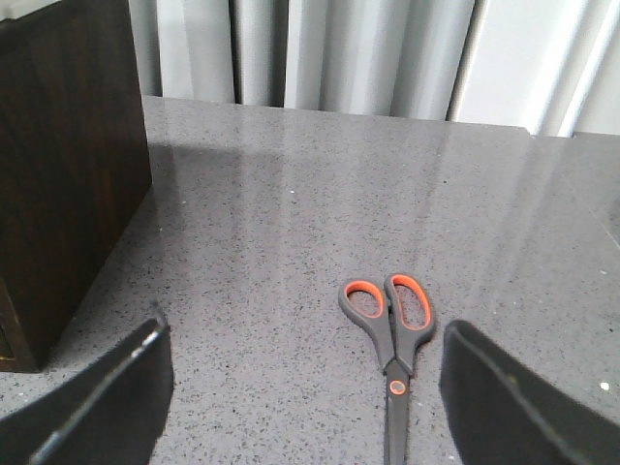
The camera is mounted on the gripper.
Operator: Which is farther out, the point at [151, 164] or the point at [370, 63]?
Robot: The point at [370, 63]
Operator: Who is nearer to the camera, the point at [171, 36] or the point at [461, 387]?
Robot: The point at [461, 387]
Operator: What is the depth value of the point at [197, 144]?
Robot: Approximately 61.1cm
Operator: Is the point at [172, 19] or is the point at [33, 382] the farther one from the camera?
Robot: The point at [172, 19]
